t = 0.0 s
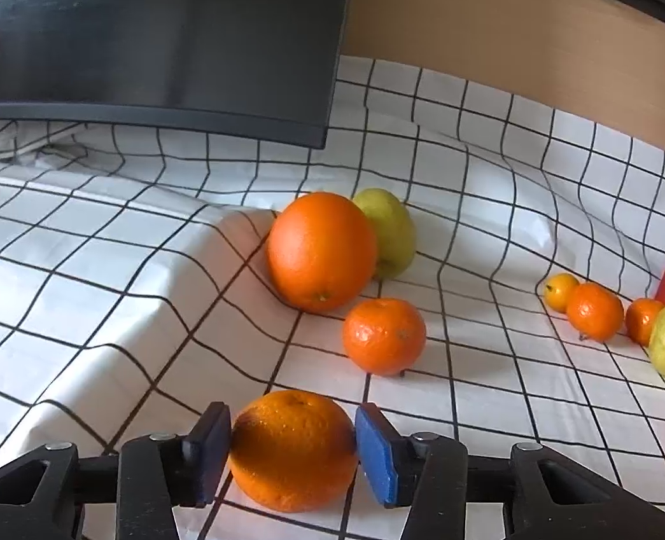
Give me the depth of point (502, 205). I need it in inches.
The distance between the lens and point (502, 205) is 15.7 inches.

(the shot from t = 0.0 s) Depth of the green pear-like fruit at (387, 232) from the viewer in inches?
The green pear-like fruit at (387, 232) sits 13.2 inches from the camera.

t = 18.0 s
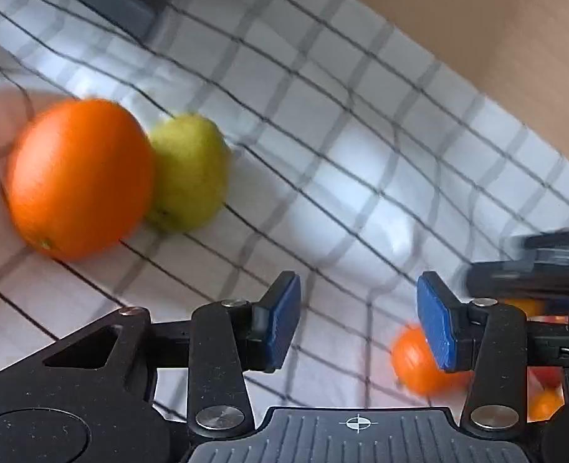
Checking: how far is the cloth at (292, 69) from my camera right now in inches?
From where the picture was taken, the cloth at (292, 69) is about 12.3 inches away.

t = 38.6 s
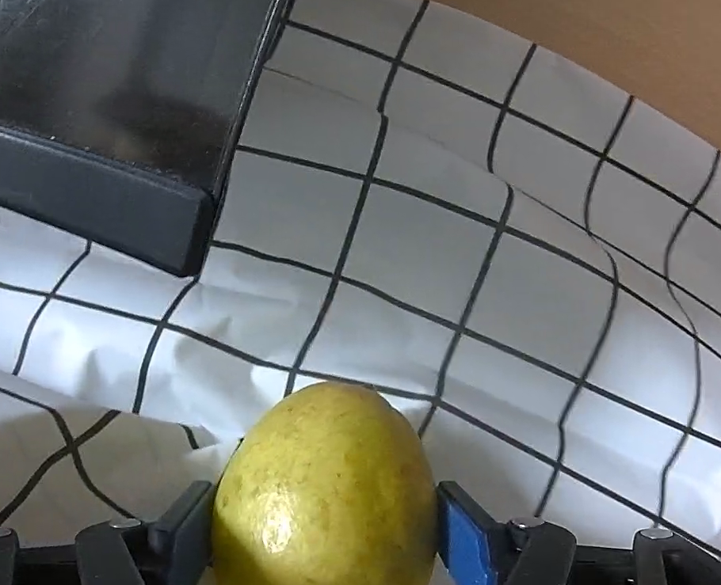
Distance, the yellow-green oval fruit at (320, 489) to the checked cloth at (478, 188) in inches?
The vector from the yellow-green oval fruit at (320, 489) to the checked cloth at (478, 188) has a length of 4.7 inches.

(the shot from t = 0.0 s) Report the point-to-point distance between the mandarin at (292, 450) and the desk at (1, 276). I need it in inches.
The real-world distance between the mandarin at (292, 450) and the desk at (1, 276) is approximately 7.9 inches.

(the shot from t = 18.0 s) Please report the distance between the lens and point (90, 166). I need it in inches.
Point (90, 166) is at a depth of 7.3 inches.

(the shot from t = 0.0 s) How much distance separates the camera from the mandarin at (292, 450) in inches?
The distance between the lens and the mandarin at (292, 450) is 5.0 inches.

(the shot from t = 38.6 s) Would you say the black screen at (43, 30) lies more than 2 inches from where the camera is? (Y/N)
Y

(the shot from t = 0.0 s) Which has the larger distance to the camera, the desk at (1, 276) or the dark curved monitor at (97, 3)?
As for the desk at (1, 276) and the dark curved monitor at (97, 3), the farther away is the dark curved monitor.

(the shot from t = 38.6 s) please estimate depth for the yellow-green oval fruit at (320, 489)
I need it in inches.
The range from the camera to the yellow-green oval fruit at (320, 489) is 4.7 inches.

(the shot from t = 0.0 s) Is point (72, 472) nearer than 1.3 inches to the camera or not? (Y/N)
N

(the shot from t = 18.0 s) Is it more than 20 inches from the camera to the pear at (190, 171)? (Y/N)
N

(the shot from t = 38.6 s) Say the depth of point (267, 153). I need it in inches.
The depth of point (267, 153) is 7.7 inches.

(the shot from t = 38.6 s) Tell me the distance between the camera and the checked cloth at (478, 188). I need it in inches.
The checked cloth at (478, 188) appears at a camera distance of 7.8 inches.

